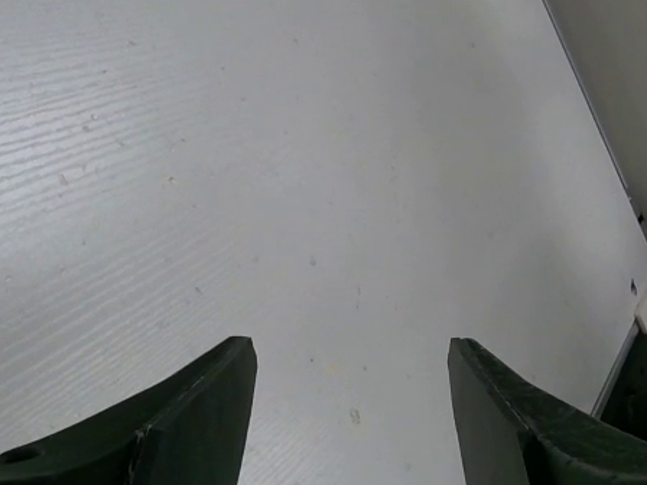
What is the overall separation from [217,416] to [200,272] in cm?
14.8

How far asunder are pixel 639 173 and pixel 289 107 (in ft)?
1.76

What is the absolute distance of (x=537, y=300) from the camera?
43.2cm

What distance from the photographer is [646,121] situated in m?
0.64

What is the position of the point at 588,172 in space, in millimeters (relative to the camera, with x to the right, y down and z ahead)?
(267, -71, 554)

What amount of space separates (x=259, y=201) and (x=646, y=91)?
544 millimetres

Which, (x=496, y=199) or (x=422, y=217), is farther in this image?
(x=496, y=199)

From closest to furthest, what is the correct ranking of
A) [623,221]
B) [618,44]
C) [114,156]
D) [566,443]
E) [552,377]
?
[566,443] → [114,156] → [552,377] → [623,221] → [618,44]

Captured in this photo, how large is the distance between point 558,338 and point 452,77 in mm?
222

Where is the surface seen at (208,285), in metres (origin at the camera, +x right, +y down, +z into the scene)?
(-0.051, 0.019, 0.258)

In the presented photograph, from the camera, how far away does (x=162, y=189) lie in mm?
256

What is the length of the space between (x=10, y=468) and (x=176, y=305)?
181 millimetres

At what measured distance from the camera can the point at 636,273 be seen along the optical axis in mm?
572

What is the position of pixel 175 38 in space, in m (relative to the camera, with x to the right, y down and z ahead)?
(-0.070, -0.097, 0.282)

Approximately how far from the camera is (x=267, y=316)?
272 mm

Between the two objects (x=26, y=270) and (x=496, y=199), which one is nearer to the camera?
(x=26, y=270)

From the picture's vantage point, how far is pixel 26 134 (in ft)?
0.75

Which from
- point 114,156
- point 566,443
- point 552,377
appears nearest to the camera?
point 566,443

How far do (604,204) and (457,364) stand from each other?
1.658 feet

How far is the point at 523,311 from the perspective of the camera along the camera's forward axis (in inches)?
16.32

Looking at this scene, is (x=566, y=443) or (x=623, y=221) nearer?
(x=566, y=443)

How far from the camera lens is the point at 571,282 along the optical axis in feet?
1.56

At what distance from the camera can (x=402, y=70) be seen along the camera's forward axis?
0.39 meters
